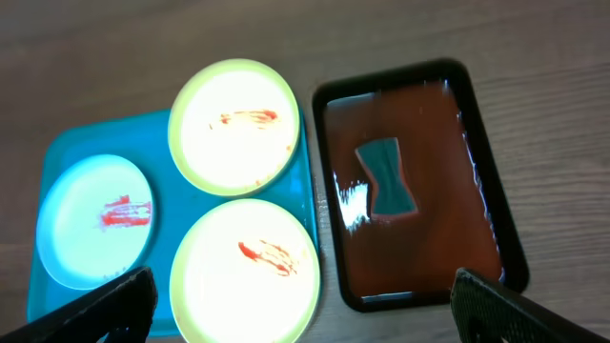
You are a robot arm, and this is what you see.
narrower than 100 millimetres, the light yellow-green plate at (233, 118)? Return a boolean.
false

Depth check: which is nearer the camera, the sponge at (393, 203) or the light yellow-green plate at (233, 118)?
sponge

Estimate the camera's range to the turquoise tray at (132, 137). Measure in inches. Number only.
18.6

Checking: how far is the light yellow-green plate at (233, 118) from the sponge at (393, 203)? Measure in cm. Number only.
24.0

